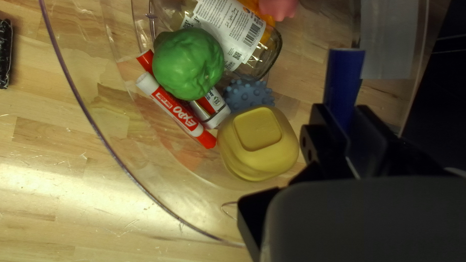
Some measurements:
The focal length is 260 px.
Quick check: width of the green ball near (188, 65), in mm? Approximately 71 millimetres
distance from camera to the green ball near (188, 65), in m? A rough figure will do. Approximately 0.24 metres
